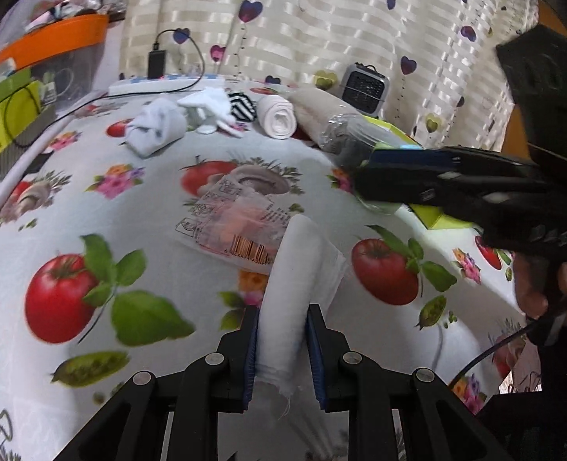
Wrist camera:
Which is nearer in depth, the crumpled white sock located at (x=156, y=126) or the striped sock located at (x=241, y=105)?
crumpled white sock
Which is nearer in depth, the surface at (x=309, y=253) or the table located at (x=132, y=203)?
surface at (x=309, y=253)
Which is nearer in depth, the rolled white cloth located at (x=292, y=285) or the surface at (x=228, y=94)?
rolled white cloth located at (x=292, y=285)
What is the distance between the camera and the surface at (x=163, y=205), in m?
0.175
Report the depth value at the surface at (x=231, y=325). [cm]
12.4
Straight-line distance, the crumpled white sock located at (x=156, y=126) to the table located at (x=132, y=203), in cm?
8.9
